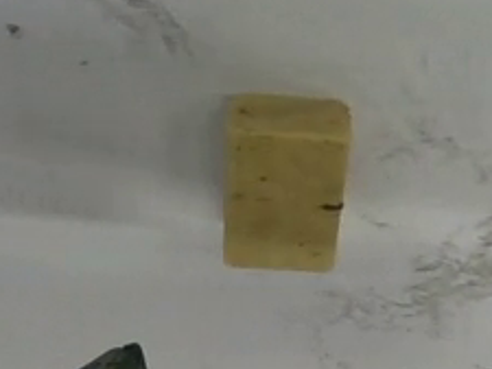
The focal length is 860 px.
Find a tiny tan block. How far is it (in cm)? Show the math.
Pixel: (287, 140)
Endpoints: (226, 179), (344, 186)
Apparent size = sqrt((344 - 226)**2 + (186 - 179)**2) = 118 px
Physical size ~ 2.1 cm
Distance from the camera = focal length * physical size / apparent size = 860 * 2.1 / 118 = 15.3 cm
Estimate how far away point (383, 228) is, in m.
0.178
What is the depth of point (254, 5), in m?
0.145
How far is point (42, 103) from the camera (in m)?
0.157
